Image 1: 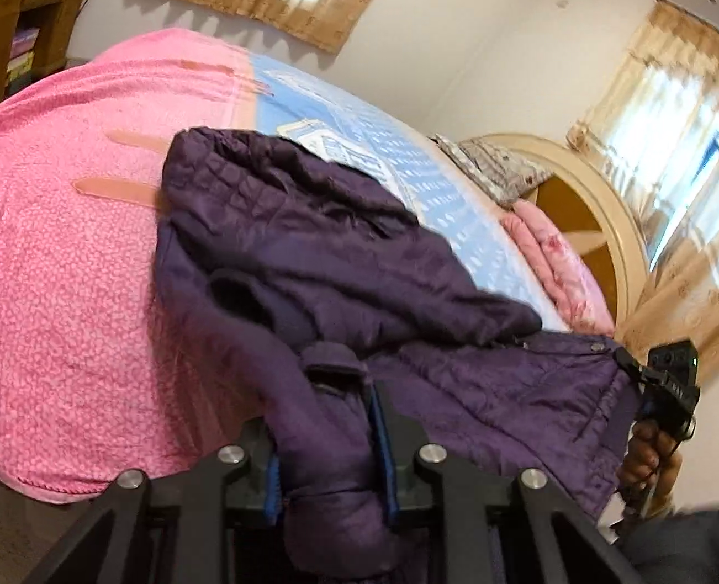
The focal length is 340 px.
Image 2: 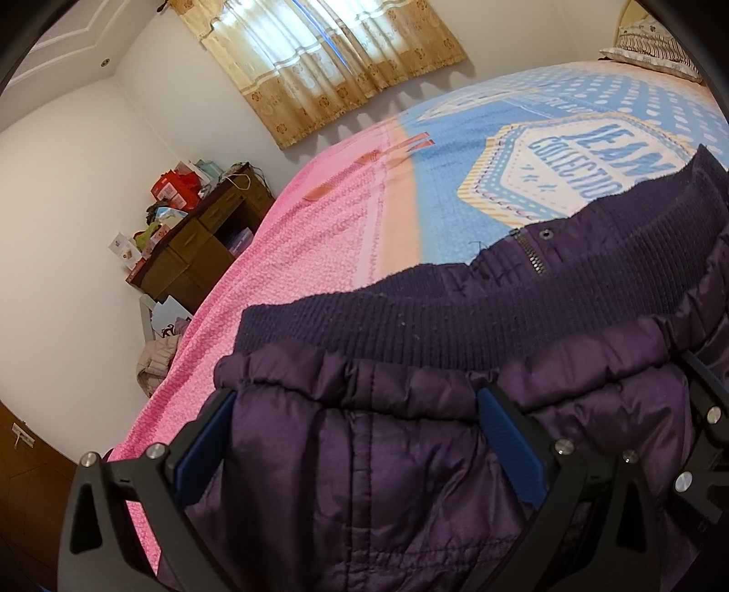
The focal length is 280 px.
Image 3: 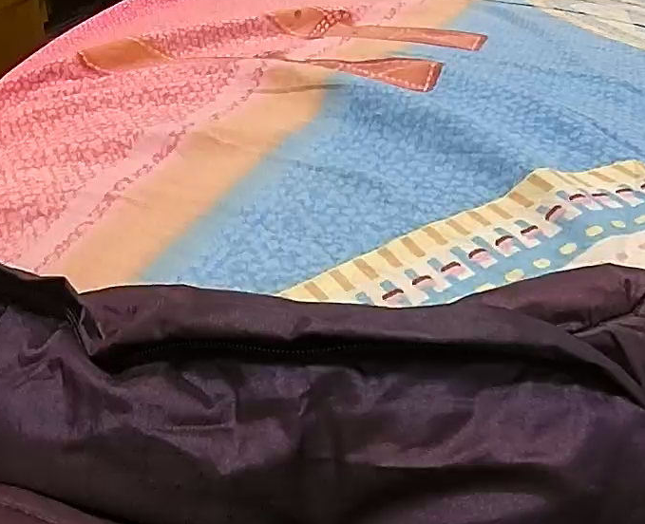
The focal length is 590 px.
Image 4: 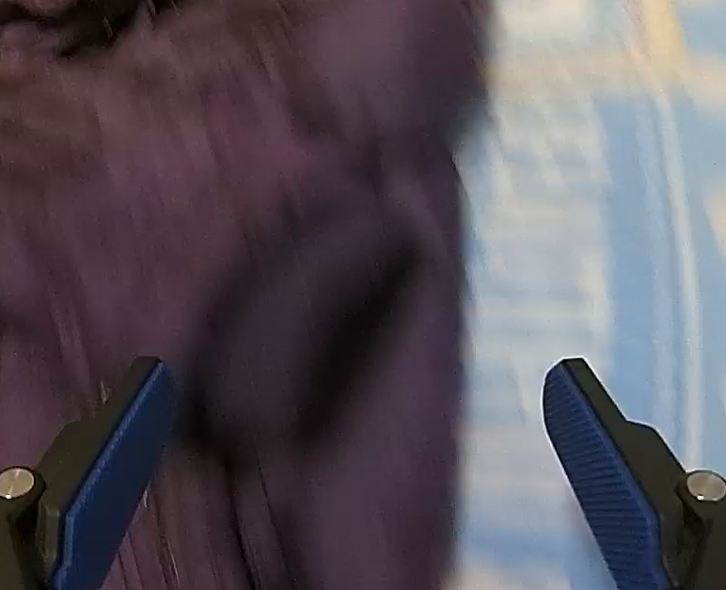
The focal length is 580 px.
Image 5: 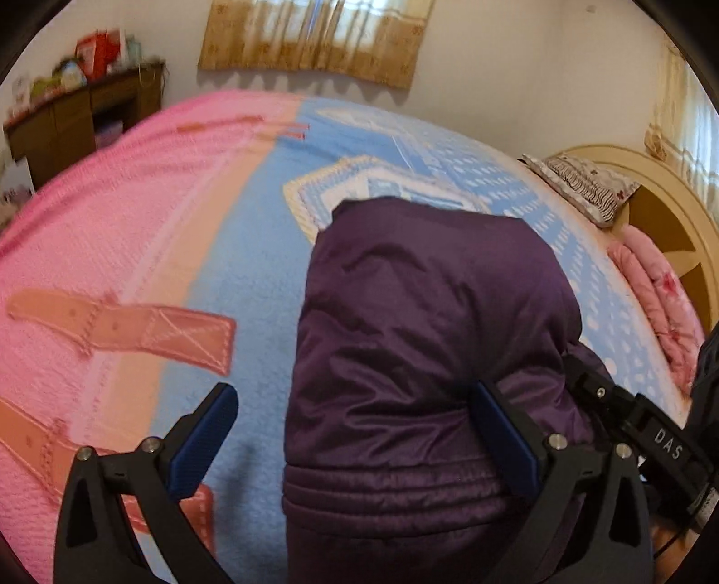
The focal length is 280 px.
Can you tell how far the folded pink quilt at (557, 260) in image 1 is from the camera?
103.3 centimetres
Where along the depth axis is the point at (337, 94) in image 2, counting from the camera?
144.3 centimetres
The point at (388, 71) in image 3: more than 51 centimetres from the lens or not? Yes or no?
no
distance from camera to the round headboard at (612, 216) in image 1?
127.2 centimetres
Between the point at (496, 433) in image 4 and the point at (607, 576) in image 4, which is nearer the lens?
the point at (607, 576) in image 4
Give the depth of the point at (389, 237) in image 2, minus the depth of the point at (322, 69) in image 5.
-112.6 centimetres
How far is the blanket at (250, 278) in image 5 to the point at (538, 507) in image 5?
20.5 centimetres
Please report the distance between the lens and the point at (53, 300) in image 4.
22.2 centimetres
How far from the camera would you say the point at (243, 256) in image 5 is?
20.7 centimetres
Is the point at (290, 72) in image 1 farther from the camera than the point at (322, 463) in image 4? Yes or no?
yes
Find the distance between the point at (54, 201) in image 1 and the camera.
20.1 centimetres
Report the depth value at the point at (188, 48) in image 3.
41.0 centimetres
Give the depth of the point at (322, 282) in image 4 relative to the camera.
18.9 centimetres
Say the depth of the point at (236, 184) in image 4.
22.3 centimetres
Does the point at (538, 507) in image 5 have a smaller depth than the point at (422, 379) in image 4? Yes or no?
yes
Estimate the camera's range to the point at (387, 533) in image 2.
6.8 centimetres
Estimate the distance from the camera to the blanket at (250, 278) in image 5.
19.4 centimetres
